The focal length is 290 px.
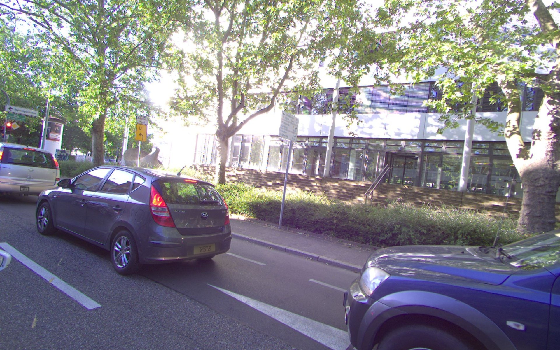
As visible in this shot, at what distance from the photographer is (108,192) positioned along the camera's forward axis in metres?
4.60

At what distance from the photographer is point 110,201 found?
4321 millimetres

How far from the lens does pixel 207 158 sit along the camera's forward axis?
29992mm

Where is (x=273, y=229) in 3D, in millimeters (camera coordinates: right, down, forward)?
(-241, 1428, 9228)

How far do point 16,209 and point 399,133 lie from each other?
19.9 meters

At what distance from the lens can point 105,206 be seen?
429 centimetres

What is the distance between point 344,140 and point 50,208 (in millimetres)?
24377

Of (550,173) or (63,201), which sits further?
(550,173)

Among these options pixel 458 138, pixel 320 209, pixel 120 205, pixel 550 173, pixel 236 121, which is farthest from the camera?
pixel 458 138

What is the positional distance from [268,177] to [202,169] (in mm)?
6472

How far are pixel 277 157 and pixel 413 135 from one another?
1182 cm

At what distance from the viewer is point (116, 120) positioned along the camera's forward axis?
2267cm

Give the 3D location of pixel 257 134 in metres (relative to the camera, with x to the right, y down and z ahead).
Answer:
(-2.20, -4.22, 26.33)

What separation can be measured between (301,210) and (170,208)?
6082mm

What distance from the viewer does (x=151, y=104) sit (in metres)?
18.3

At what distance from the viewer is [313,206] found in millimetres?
10058

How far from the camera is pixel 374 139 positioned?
21.0m

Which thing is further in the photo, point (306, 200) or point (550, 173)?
point (306, 200)

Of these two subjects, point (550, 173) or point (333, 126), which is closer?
point (550, 173)

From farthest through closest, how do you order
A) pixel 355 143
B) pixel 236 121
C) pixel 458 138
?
1. pixel 355 143
2. pixel 458 138
3. pixel 236 121

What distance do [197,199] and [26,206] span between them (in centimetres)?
675

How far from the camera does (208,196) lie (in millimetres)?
4957

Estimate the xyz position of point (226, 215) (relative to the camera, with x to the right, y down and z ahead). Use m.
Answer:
(-0.94, 0.54, 4.94)
